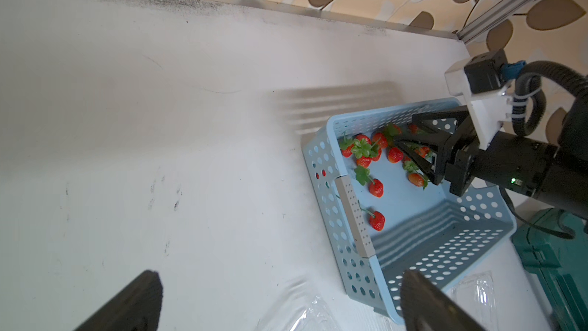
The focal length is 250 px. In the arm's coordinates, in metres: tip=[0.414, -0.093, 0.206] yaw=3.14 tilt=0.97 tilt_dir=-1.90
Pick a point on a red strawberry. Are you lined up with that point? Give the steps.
Red strawberry: at (376, 216)
Where the gripper would land, going straight down: (203, 268)
Error right in the picture ≈ 0.231 m
Error up in the picture ≈ 0.059 m
Picture right, in the arm's axes = (cos(yaw), sin(yaw)) = (cos(3.14), sin(3.14)) = (-1.000, 0.002)
Picture up, in the arm's axes = (-sin(yaw), cos(yaw)) = (-0.002, -1.000)
Move = error right · picture right + error up · picture up = 0.231 · (-1.000, 0.002) + 0.059 · (-0.002, -1.000) = (-0.231, -0.059) m
Target = tip + move = (0.414, -0.093) + (-0.231, -0.059) = (0.183, -0.152) m
Distance to move = √((-0.231)² + (-0.059)²) = 0.238 m
Lined up (within 0.02 m)? 0.238 ≥ 0.02, so no
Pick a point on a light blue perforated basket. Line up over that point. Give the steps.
Light blue perforated basket: at (442, 230)
Where the gripper would land, going straight down: (203, 268)
Error right in the picture ≈ 0.384 m
Error up in the picture ≈ 0.048 m
Picture right, in the arm's axes = (cos(yaw), sin(yaw)) = (cos(3.14), sin(3.14)) = (-1.000, 0.002)
Picture up, in the arm's axes = (-sin(yaw), cos(yaw)) = (-0.002, -1.000)
Move = error right · picture right + error up · picture up = 0.384 · (-1.000, 0.002) + 0.048 · (-0.002, -1.000) = (-0.384, -0.047) m
Target = tip + move = (0.414, -0.093) + (-0.384, -0.047) = (0.030, -0.140) m
Distance to move = √((-0.384)² + (-0.047)²) = 0.387 m
Lined up already (within 0.02 m)? 0.387 ≥ 0.02, so no
